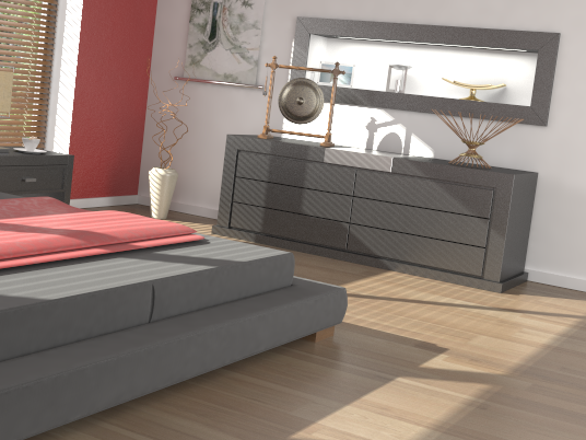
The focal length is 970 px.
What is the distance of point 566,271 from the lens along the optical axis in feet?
18.1

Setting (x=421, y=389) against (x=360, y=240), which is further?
(x=360, y=240)

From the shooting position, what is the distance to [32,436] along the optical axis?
2.20 m

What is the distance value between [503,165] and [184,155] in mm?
2152

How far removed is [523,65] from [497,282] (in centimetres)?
143

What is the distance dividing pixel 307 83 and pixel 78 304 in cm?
347

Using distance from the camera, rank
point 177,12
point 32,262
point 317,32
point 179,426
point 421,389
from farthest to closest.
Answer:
point 177,12 > point 317,32 > point 421,389 > point 32,262 > point 179,426

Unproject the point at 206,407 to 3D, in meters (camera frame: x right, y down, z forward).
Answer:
(-0.24, 0.52, 2.72)

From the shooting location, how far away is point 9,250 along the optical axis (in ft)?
9.09

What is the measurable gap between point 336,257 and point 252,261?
216 cm

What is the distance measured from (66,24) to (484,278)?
2.97 meters

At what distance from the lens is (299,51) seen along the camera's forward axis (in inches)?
241

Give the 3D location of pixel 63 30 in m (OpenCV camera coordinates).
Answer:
(-1.44, -1.20, 5.99)

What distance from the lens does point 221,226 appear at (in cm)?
583

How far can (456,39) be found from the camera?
5.67 m

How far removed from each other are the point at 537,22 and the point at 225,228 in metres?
2.11

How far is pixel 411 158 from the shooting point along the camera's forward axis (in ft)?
17.9

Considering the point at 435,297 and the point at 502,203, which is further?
the point at 502,203

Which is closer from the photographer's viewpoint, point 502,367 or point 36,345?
point 36,345

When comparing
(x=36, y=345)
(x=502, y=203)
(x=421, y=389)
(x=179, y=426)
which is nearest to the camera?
(x=36, y=345)

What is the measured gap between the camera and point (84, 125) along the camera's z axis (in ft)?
20.1

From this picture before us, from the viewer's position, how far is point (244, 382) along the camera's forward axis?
3002 mm

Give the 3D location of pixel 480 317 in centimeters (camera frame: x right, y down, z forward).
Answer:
(82, 43, 442)
